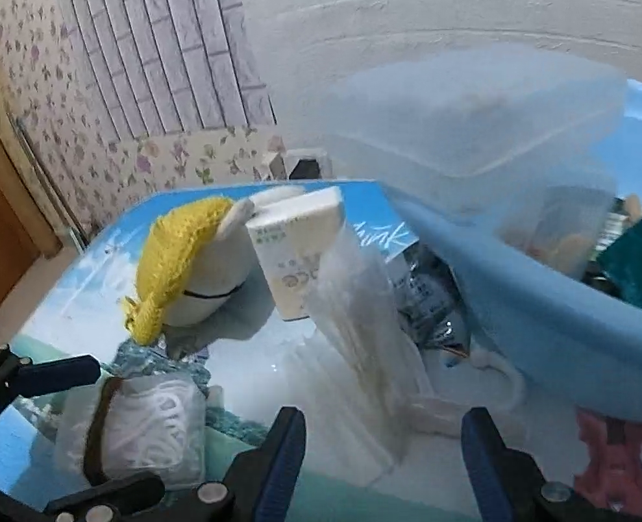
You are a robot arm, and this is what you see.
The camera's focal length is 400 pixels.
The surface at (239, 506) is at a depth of 7.0 centimetres.
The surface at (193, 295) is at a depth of 20.4 centimetres.
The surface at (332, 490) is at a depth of 14.2 centimetres.
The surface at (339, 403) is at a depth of 17.4 centimetres.
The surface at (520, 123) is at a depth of 8.9 centimetres.
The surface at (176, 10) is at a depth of 72.0 centimetres.
